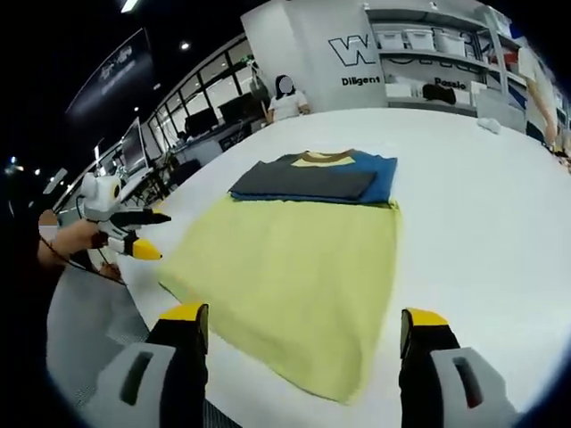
Prompt: Can you tell me whether the surface at (260, 140) or the surface at (183, 238) is closer to the camera?
A. the surface at (260, 140)
B. the surface at (183, 238)
Response: B. the surface at (183, 238)

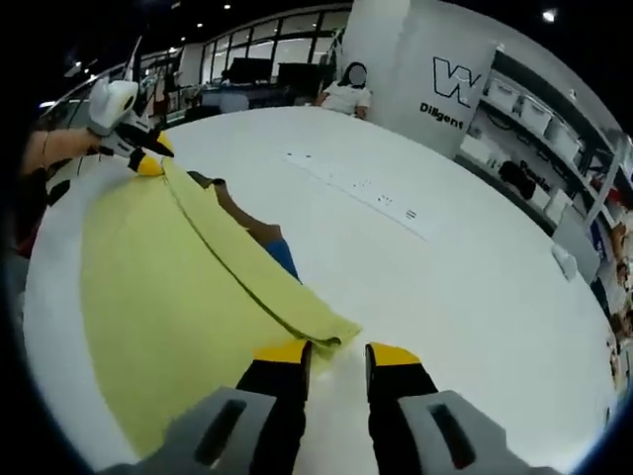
Prompt: Can you tell me whether the surface at (314, 206) or the surface at (149, 252) is closer to the camera?
A. the surface at (149, 252)
B. the surface at (314, 206)
Response: A. the surface at (149, 252)

